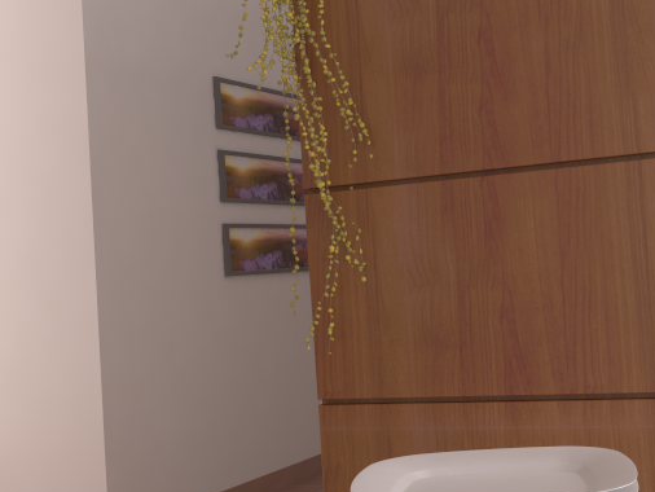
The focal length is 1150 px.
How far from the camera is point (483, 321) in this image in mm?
2043

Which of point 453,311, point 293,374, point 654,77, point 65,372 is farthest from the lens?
point 293,374

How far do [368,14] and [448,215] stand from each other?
41 cm

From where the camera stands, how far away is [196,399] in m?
5.14

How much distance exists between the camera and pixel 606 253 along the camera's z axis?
1.94 meters

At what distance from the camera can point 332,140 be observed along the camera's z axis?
7.14 ft

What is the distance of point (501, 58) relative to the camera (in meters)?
2.02

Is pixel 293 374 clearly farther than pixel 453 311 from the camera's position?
Yes

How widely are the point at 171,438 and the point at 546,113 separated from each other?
3.32 meters

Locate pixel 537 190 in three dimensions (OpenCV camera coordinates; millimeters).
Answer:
(368, -96, 1993)

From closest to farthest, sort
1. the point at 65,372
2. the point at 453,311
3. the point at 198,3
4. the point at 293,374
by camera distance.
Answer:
the point at 453,311 → the point at 65,372 → the point at 198,3 → the point at 293,374

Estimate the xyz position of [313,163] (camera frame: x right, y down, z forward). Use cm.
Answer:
(-3, -16, 219)

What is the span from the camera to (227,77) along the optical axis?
556cm

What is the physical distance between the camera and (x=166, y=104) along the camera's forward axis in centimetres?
508

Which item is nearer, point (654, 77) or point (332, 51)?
point (654, 77)

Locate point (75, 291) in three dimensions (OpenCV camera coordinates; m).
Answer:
(-1.00, 0.18, 4.62)

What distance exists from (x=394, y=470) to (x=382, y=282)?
1123 mm

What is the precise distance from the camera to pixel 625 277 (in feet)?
6.32

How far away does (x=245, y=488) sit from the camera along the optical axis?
5.43 metres

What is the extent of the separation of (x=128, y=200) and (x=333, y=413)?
110 inches

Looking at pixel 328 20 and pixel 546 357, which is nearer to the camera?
pixel 546 357

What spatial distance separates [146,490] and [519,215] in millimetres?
3150

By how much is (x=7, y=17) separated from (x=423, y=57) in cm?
314
